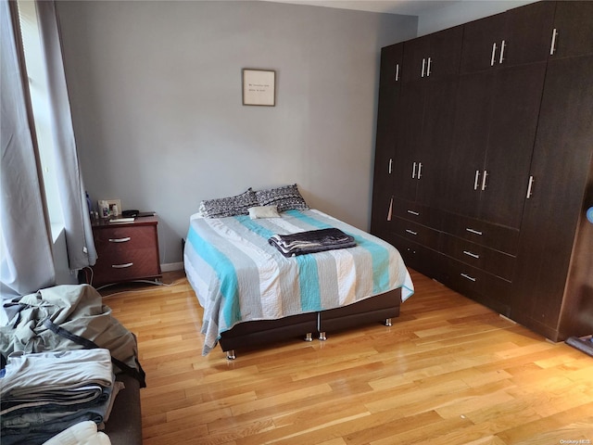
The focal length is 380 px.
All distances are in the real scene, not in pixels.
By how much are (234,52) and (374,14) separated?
5.16 ft

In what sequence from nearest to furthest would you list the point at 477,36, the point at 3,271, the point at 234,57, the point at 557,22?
1. the point at 3,271
2. the point at 557,22
3. the point at 477,36
4. the point at 234,57

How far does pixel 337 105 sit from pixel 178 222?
2.11 meters

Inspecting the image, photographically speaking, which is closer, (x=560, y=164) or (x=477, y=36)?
(x=560, y=164)

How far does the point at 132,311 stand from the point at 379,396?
6.60ft

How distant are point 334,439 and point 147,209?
9.03 ft

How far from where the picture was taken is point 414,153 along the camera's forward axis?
12.4ft

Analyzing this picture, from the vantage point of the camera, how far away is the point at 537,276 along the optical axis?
270cm

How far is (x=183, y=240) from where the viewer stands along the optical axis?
384cm

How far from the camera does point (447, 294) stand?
343cm

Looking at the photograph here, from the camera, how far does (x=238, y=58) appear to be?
3.70 metres

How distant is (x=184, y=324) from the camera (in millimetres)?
2869

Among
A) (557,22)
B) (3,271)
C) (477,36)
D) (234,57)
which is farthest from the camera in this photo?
(234,57)

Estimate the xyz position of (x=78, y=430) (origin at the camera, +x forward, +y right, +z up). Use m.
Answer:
(1.12, -0.64, -0.61)

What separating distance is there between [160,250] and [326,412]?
250 centimetres

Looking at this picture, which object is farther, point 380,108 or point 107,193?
point 380,108

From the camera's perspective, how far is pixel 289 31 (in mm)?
3803

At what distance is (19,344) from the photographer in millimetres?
1363

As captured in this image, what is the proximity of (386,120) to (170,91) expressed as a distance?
2249 mm

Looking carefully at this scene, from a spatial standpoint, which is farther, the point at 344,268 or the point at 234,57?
the point at 234,57

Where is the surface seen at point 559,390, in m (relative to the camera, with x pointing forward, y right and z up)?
(2.16, 1.49, -0.96)

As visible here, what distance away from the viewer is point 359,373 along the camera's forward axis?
2.32 m

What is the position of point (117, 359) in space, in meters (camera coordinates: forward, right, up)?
(1.52, -0.71, -0.54)
